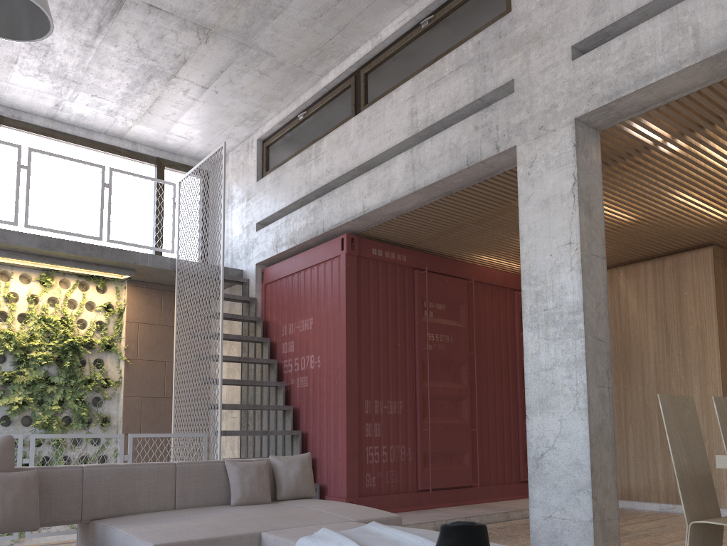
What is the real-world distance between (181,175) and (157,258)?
2.03m

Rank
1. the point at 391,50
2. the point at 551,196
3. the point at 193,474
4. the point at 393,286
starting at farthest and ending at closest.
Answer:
the point at 393,286
the point at 391,50
the point at 551,196
the point at 193,474

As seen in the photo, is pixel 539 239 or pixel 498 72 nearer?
pixel 539 239

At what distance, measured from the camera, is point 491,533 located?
5.83 m

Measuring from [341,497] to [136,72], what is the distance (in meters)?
5.34

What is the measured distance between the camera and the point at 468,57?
5764 mm

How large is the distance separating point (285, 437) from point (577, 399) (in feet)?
13.1

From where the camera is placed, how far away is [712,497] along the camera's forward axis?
3208 mm

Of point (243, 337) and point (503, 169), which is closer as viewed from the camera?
point (503, 169)

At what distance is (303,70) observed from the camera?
757 centimetres

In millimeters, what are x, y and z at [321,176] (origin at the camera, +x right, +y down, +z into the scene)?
(-487, -1096, 7431)

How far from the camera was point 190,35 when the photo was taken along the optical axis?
22.8ft

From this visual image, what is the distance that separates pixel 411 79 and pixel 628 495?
5.75 metres

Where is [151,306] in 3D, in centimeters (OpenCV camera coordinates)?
(-292, 46, 863)

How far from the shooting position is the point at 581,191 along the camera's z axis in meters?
4.65

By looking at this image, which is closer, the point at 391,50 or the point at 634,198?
the point at 634,198

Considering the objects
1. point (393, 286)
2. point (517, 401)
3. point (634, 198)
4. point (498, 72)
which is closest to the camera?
point (498, 72)

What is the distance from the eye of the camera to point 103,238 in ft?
28.4

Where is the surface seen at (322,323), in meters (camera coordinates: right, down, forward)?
(-0.47, 0.58, 7.18)

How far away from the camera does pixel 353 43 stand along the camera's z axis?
7087mm

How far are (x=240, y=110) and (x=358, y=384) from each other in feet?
13.0

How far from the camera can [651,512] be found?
289 inches

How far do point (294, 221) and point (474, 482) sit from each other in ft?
12.9
